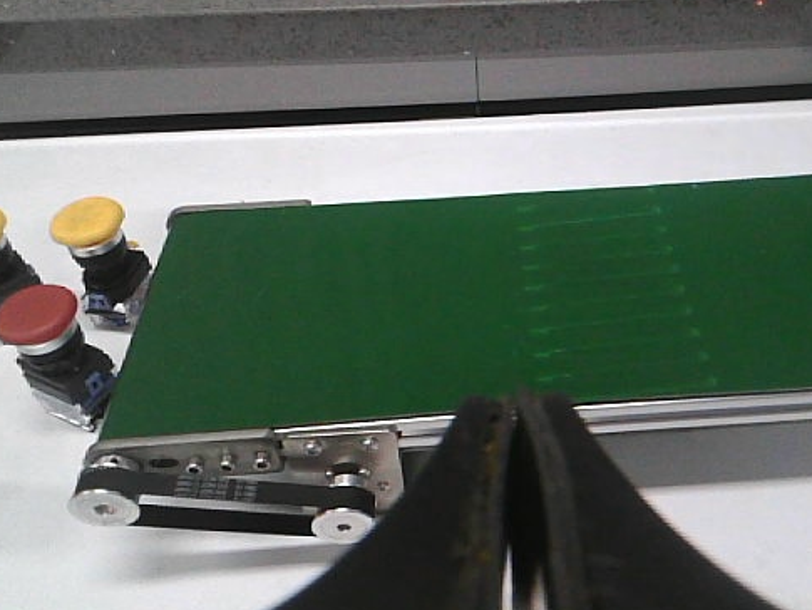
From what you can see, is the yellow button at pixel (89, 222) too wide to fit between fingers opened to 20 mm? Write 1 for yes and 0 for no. 1
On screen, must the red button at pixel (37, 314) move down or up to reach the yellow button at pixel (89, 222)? up
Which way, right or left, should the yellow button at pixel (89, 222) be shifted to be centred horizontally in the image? right
